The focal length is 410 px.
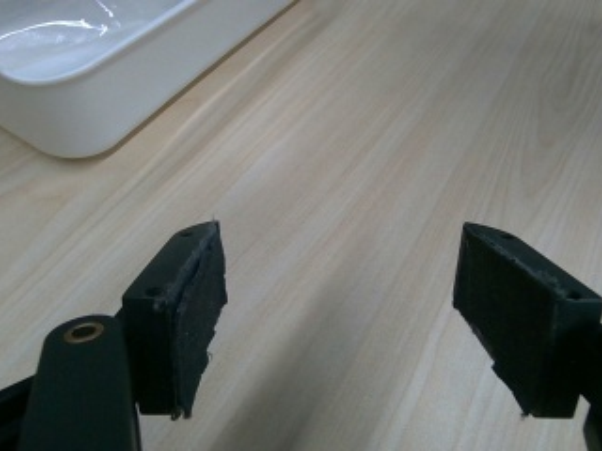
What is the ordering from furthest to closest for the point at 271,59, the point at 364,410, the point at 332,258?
1. the point at 271,59
2. the point at 332,258
3. the point at 364,410

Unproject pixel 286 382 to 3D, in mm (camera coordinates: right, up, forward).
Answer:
(-5, -56, 146)

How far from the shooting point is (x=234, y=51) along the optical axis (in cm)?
23.8

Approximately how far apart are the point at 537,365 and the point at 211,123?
0.584 feet

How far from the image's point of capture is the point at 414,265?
17.8cm

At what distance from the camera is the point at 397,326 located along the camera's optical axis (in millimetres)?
162

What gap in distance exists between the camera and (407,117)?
226 mm

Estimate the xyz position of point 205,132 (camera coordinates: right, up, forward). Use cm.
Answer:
(-4.7, 4.6, 20.3)

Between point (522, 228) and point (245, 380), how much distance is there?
147 millimetres

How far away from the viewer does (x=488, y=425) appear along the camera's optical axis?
0.147 metres

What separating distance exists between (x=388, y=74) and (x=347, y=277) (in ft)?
0.455

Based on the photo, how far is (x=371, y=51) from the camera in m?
0.254

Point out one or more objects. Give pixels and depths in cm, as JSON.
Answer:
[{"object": "wooden table", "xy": [433, 141], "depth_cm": 21.9}]

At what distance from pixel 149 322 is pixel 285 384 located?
9.0 centimetres

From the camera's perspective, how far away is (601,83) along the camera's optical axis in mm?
268

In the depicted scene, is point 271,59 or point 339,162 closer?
point 339,162

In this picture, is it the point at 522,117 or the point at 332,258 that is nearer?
the point at 332,258

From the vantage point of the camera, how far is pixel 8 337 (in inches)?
5.63
